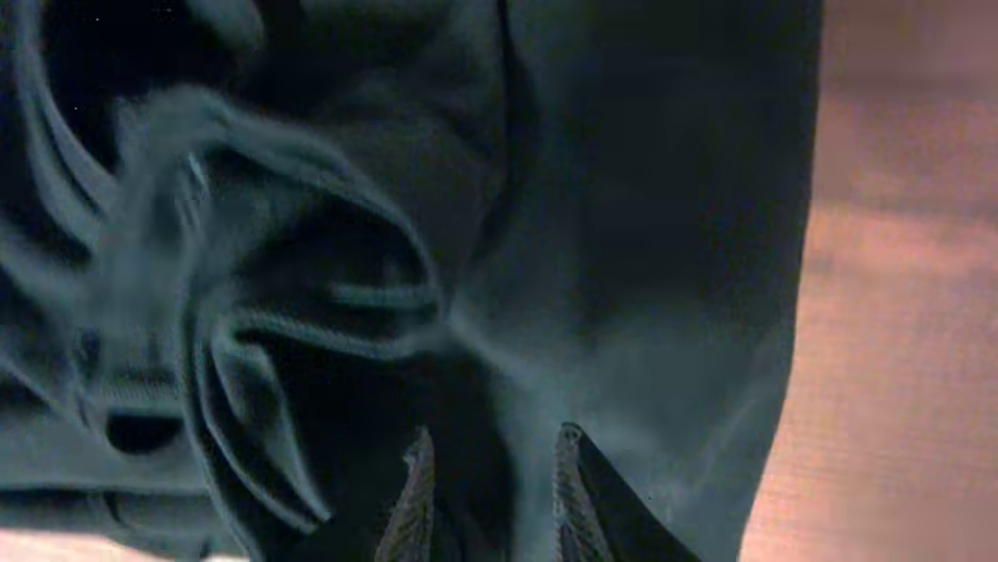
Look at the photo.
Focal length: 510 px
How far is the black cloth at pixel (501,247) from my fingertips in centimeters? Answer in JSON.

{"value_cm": 6.2}

